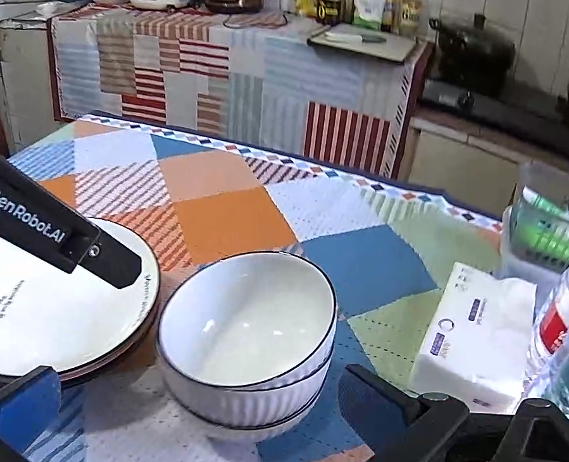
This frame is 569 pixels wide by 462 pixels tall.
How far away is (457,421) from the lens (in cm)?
8.2

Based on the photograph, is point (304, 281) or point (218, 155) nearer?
point (304, 281)

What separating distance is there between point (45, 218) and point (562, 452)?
0.501ft

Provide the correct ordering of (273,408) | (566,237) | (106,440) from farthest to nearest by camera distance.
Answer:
(566,237), (106,440), (273,408)

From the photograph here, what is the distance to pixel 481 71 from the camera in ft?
4.27

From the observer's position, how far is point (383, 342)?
412 mm

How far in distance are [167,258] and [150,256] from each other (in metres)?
0.07

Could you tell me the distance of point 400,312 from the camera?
1.455 feet

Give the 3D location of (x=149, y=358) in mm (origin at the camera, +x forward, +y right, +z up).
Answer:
(369, -110, -105)

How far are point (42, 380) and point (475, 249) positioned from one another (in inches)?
20.78

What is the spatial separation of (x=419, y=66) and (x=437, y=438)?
51.66 inches

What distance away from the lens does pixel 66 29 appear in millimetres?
1527

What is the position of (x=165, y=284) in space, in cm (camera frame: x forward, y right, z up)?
(44.6, -11.4, -5.1)

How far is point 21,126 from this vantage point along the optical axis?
1879mm

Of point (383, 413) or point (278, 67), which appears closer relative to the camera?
point (383, 413)

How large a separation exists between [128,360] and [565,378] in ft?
1.07

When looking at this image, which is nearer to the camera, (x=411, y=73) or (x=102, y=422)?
(x=102, y=422)

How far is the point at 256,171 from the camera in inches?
25.28

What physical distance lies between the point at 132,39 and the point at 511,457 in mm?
1646

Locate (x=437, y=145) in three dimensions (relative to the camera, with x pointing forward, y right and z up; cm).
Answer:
(127.9, 43.5, 24.4)

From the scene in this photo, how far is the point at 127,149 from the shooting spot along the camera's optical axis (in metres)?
0.67

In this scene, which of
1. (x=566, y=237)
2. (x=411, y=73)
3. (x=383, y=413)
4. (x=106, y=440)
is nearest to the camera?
(x=383, y=413)

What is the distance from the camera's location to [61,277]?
40.8 cm
